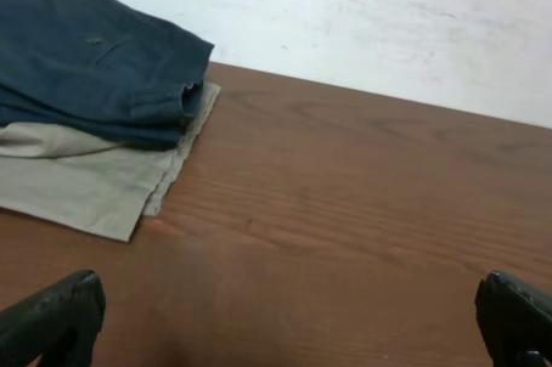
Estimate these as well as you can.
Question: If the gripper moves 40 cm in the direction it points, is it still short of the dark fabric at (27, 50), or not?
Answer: no

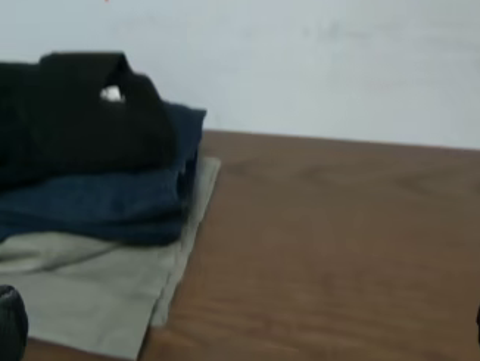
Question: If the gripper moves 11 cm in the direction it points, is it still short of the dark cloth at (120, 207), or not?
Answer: yes

